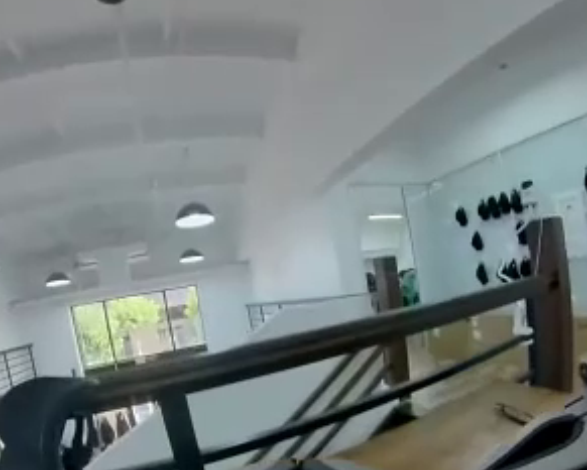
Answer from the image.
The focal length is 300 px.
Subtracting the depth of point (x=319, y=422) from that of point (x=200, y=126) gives 3.49 meters.
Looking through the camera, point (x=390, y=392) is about 0.76 meters away.
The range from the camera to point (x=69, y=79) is 2.71 meters.
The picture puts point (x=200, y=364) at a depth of 0.59 meters.
